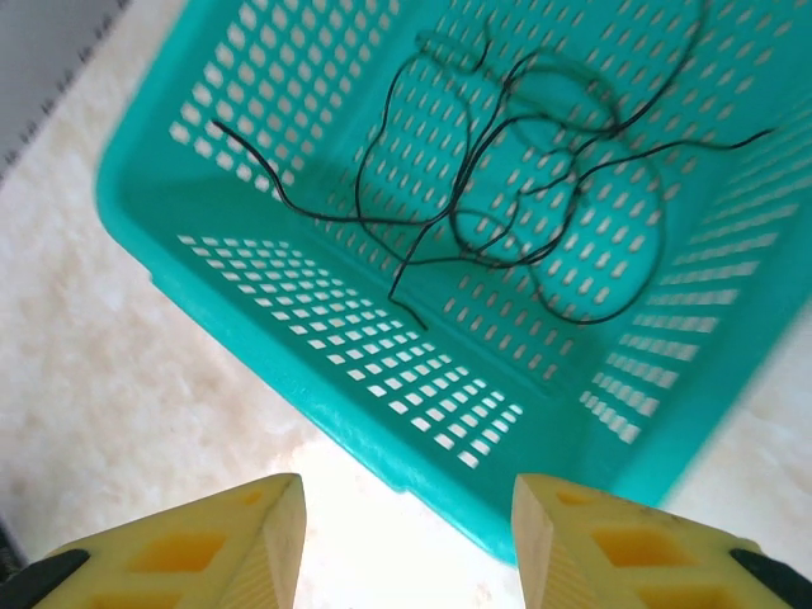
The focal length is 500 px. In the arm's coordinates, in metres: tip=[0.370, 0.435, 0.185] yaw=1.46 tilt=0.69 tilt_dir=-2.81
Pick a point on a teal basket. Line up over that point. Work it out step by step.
Teal basket: at (475, 400)
Spot straight below the gripper: (496, 446)
Offset right in the picture ≈ -0.014 m
Offset up in the picture ≈ 0.017 m
Picture right, in the arm's axes = (cos(yaw), sin(yaw)) = (cos(1.46), sin(1.46)) = (0.111, 0.994)
Picture up, in the arm's axes = (-sin(yaw), cos(yaw)) = (-0.994, 0.111)
Move = offset right · picture right + offset up · picture up = -0.014 · (0.111, 0.994) + 0.017 · (-0.994, 0.111) = (-0.018, -0.012) m
Target = tip + move = (0.370, 0.435) + (-0.018, -0.012) = (0.352, 0.423) m
Distance to move = √((-0.018)² + (-0.012)²) = 0.022 m
Lined up to begin with (within 0.02 m)? 0.022 ≥ 0.02, so no
